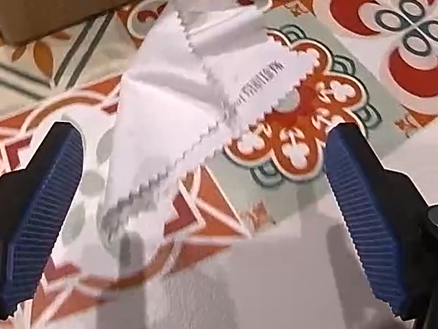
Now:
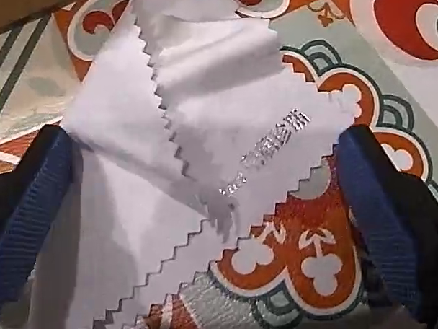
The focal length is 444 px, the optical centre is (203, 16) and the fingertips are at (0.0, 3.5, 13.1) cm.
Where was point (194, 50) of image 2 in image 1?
[211, 26]
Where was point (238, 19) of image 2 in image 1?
[239, 8]
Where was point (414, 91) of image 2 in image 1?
[356, 54]
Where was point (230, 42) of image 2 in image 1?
[235, 19]
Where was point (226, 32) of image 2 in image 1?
[232, 14]
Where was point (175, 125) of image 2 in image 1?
[201, 69]
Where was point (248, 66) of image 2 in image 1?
[246, 36]
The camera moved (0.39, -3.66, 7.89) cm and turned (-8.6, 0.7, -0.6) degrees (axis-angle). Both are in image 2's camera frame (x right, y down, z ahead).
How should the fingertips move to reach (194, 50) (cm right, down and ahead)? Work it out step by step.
Match in image 1: (211, 26)
Lens distortion: small
Without the rotation = (211, 26) rotated by (8.6, -0.7, 0.6) degrees = (206, -41)
Parallax in y = -41 − 50 = -91 px
Pixels from centre = -41 − 16 = -57 px
Depth = (focal length × move down − pixels from centre × move ahead) / parallax = (444 × (-3.66) − (-57) × 7.89) / (-91) = (-1625.04 − (-449.73)) / (-91) = -1175.31 / (-91) = 12.9 cm
Right of the camera = (x − centre x) × depth / focal length = (194 − 203) × 12.9 / 444 = -0.3 cm
Down from the camera = (y − centre y) × depth / focal length = (50 − 16) × 12.9 / 444 = 1.0 cm
From the fingertips = (right, down, depth) − fingertips = (-0.3, 1.0, 12.9) − (0.0, 3.5, 13.1) = (-0.3, -2.5, -0.2) cm
If I closed now, would that point be between the fingertips? no
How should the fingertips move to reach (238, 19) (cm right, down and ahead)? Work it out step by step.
Match in image 1: (239, 8)
Lens distortion: small
Without the rotation = (239, 8) rotated by (8.6, -0.7, 0.6) degrees = (234, -59)
Parallax in y = -59 − 19 = -78 px
Pixels from centre = -59 − 16 = -75 px
Depth = (focal length × move down − pixels from centre × move ahead) / parallax = (444 × (-3.66) − (-75) × 7.89) / (-78) = (-1625.04 − (-591.75)) / (-78) = -1033.29 / (-78) = 13.2 cm
Right of the camera = (x − centre x) × depth / focal length = (238 − 203) × 13.2 / 444 = 1.0 cm
Down from the camera = (y − centre y) × depth / focal length = (19 − 16) × 13.2 / 444 = 0.1 cm
From the fingertips = (right, down, depth) − fingertips = (1.0, 0.1, 13.2) − (0.0, 3.5, 13.1) = (1.0, -3.4, 0.1) cm
If I closed now, would that point be between the fingertips? no
